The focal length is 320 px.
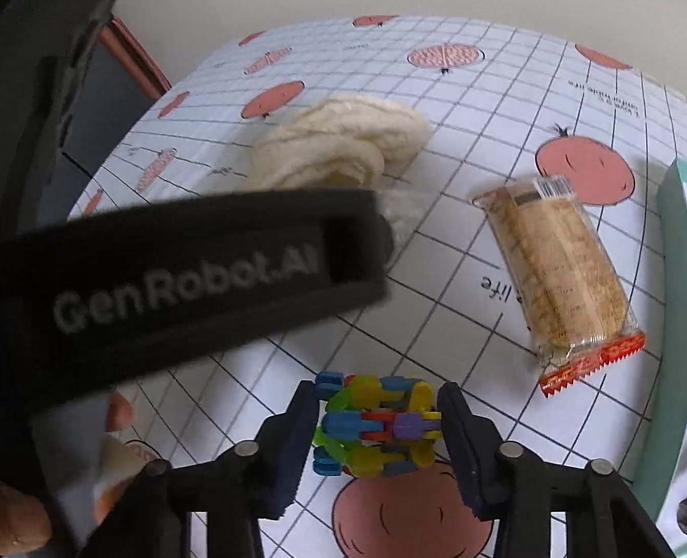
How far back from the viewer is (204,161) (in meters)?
0.279

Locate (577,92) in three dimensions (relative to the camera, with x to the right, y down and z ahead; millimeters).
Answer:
(184, -161, 174)

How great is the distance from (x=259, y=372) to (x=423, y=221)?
119mm

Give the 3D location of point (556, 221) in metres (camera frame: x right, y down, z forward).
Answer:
(0.091, -0.027, 0.113)

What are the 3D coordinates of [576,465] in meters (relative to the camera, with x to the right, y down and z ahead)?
(0.097, 0.077, 0.090)

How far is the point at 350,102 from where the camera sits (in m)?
0.152

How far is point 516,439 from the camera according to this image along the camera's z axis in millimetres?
105

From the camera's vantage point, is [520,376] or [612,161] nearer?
[520,376]

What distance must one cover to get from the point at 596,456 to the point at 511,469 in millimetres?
77

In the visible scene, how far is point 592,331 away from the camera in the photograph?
0.093 metres

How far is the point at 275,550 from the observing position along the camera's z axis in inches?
4.50

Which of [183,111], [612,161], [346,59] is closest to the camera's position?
[612,161]

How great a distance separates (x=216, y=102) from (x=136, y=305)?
424 mm

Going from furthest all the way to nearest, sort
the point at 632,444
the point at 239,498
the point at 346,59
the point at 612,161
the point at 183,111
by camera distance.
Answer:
1. the point at 183,111
2. the point at 346,59
3. the point at 612,161
4. the point at 632,444
5. the point at 239,498

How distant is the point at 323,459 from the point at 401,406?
3.5 centimetres

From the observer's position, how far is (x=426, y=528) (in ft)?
0.330

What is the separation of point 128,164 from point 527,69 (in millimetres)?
528

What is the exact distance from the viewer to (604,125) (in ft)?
0.502

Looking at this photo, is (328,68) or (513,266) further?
(328,68)

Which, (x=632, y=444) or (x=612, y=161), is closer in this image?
(x=632, y=444)

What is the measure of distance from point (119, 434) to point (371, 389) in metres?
0.217

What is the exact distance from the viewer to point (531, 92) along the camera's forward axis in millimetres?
186

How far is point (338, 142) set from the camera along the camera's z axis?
141 millimetres
